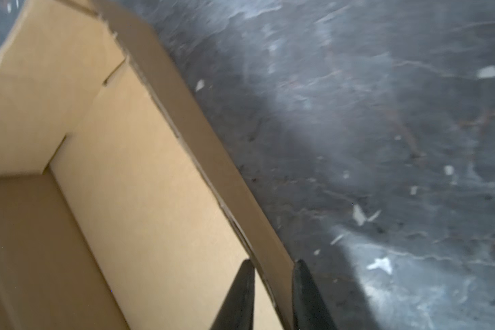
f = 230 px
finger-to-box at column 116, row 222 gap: 13.6 centimeters
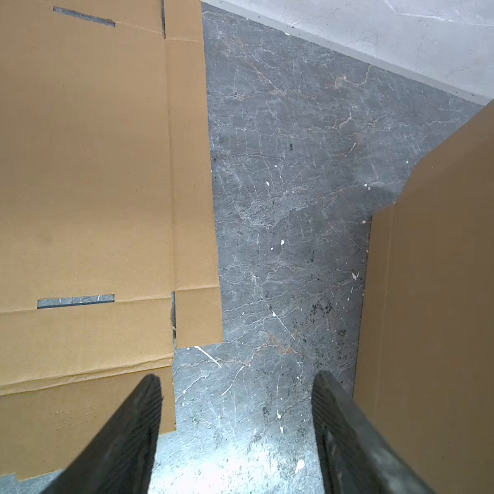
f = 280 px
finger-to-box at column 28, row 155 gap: 26.4 centimeters
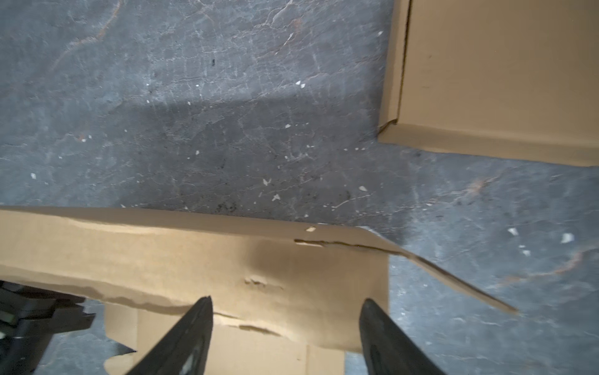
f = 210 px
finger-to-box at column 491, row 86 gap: 24.6 centimeters
